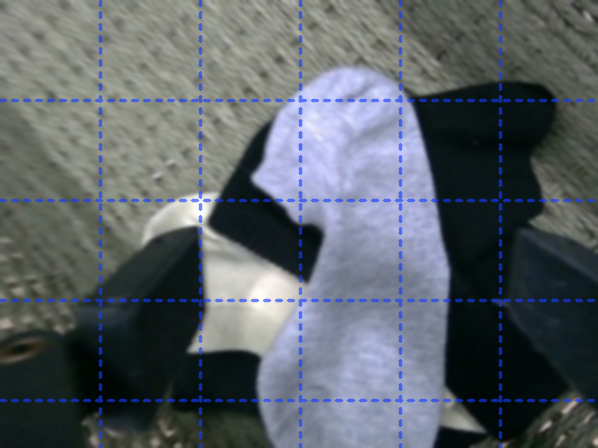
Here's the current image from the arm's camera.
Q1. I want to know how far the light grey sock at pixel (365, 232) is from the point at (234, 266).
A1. 6.1 centimetres.

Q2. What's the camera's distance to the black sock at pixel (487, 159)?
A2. 15.2 centimetres.

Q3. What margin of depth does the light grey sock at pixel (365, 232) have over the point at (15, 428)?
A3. 8.4 centimetres.

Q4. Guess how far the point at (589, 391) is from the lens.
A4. 6.7 centimetres.

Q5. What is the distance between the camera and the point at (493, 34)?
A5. 16.6 centimetres.

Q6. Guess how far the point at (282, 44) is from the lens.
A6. 18.5 centimetres.

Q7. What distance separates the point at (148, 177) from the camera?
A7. 20.0 centimetres.

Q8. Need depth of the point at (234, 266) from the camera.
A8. 16.9 centimetres.

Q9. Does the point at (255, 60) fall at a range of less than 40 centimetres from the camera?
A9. Yes.

